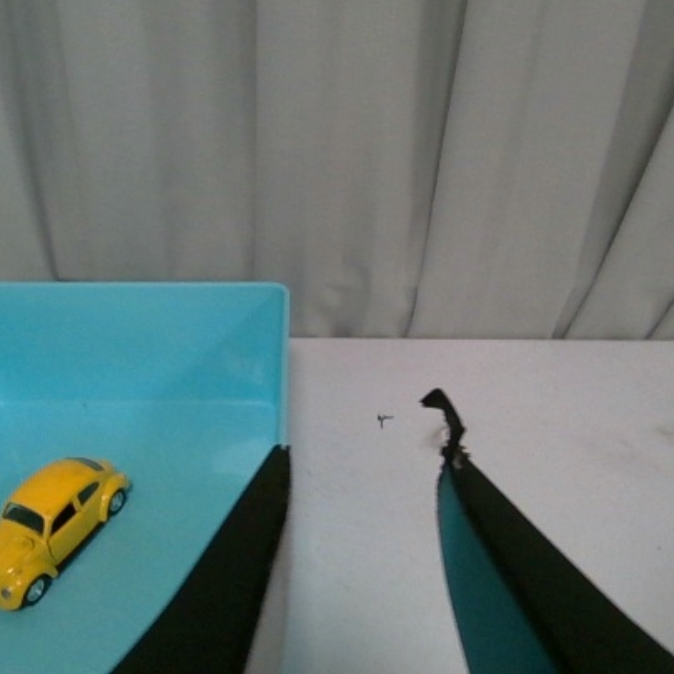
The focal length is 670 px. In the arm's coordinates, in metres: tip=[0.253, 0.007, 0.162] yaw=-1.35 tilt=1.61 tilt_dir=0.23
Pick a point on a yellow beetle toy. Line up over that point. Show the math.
Yellow beetle toy: at (45, 530)
Where the gripper would land: below the picture
Offset right in the picture ≈ -0.138 m
Offset up in the picture ≈ 0.182 m
Picture right, in the arm's axes = (cos(yaw), sin(yaw)) = (cos(-1.35), sin(-1.35)) = (0.219, -0.976)
Picture up, in the arm's axes = (-sin(yaw), cos(yaw)) = (0.976, 0.219)
Move = offset right × picture right + offset up × picture up = -0.138 × (0.219, -0.976) + 0.182 × (0.976, 0.219) = (0.147, 0.175) m
Target = tip + move = (0.253, 0.007) + (0.147, 0.175) = (0.400, 0.182) m
Length of the move = √(0.147² + 0.175²) = 0.229 m
Already lined up (within 0.02 m)? 0.229 ≥ 0.02, so no
